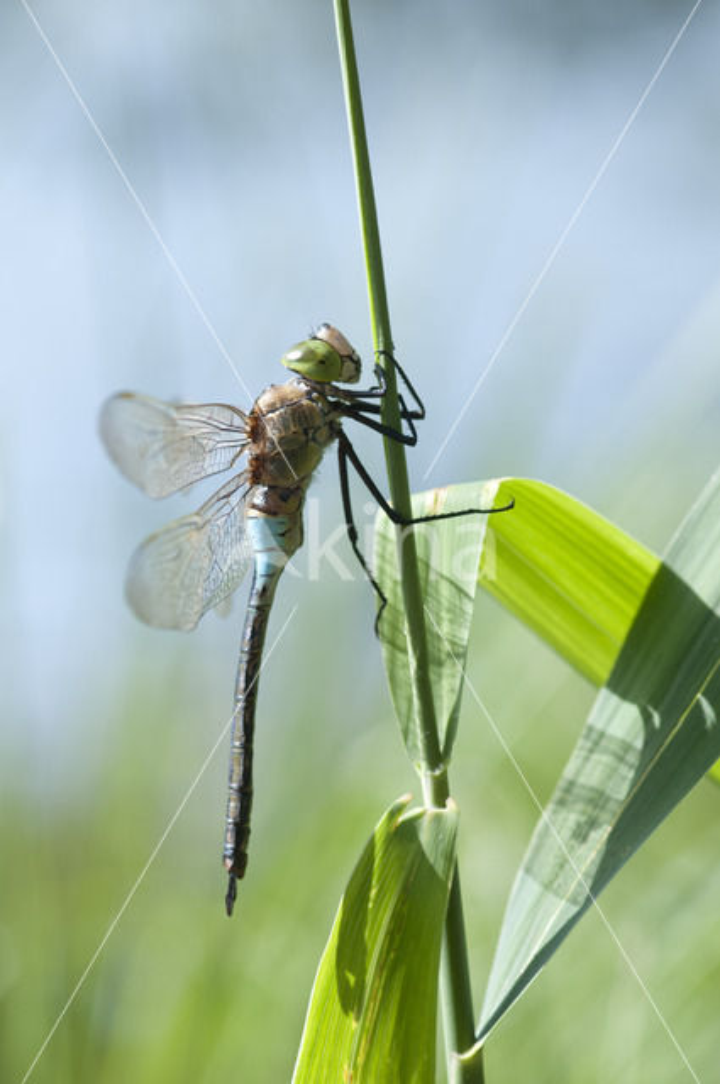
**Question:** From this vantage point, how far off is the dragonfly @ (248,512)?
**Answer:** About 12.6 cm.

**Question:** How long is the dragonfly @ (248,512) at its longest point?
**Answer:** It's about 6.5 cm long.

